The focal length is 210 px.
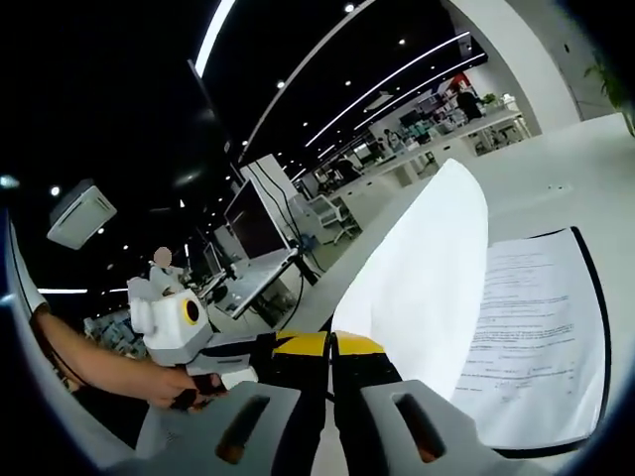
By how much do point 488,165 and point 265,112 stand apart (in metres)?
3.409

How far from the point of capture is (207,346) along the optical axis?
18.1 centimetres

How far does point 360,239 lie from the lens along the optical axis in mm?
784

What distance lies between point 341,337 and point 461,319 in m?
0.174

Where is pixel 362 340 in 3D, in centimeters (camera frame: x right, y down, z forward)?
(1.8, 4.9, 9.6)

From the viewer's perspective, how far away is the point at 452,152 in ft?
5.870

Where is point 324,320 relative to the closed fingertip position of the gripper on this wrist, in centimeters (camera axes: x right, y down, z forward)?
(-0.6, 11.1, 31.2)

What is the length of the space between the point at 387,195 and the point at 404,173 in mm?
846

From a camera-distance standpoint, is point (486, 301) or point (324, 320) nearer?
point (486, 301)

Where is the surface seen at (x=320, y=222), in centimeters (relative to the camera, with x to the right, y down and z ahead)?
(-8.1, -33.0, 350.4)

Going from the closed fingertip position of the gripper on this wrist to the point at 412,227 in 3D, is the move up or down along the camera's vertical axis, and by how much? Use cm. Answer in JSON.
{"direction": "up", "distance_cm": 7.6}

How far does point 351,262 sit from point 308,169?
5500mm

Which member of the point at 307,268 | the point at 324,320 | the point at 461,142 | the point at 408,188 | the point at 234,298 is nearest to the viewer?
the point at 324,320

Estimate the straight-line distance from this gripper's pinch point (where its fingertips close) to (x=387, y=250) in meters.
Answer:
0.087

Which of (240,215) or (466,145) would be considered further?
(466,145)

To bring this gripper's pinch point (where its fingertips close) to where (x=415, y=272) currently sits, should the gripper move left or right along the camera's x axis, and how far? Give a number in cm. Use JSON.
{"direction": "right", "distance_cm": 7.4}

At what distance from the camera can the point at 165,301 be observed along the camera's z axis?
0.495ft

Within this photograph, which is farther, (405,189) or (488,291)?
(405,189)

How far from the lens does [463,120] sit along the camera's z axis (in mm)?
3018

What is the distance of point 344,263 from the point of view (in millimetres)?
668

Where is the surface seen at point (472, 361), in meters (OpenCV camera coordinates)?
(0.155, 0.126, 0.153)

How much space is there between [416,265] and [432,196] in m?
0.086

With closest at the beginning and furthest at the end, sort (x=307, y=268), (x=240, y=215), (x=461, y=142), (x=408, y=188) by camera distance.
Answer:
(x=240, y=215), (x=307, y=268), (x=408, y=188), (x=461, y=142)

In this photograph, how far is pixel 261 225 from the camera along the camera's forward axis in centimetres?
60.8

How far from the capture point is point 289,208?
13.197ft

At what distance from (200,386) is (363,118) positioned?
258.71 inches

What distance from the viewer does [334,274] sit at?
0.635 meters
